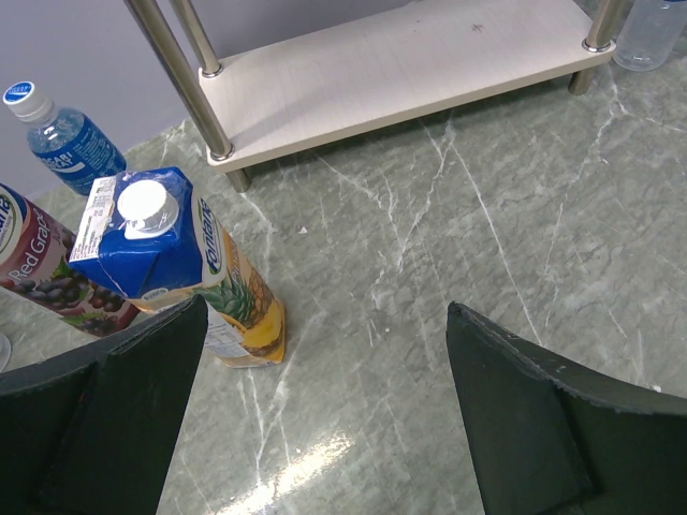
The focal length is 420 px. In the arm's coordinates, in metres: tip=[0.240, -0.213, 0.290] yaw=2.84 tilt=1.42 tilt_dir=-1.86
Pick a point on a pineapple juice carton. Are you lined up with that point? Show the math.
Pineapple juice carton: at (154, 244)
Spot straight below the gripper: (372, 433)
Gap right in the picture ≈ -0.111 m
Gap up in the picture ≈ 0.069 m
Picture right, in the arm's axes = (cos(yaw), sin(yaw)) = (cos(2.84), sin(2.84)) = (-0.955, 0.297)
Picture up, in the arm's axes = (-sin(yaw), cos(yaw)) = (-0.297, -0.955)
Move = gap right · picture right + gap up · picture up = -0.111 · (-0.955, 0.297) + 0.069 · (-0.297, -0.955) = (0.086, -0.099) m
Target = tip + move = (0.240, -0.213) + (0.086, -0.099) = (0.326, -0.312) m
Length of the move = √(0.086² + (-0.099)²) = 0.131 m
Lined up (within 0.02 m)? 0.131 ≥ 0.02, so no
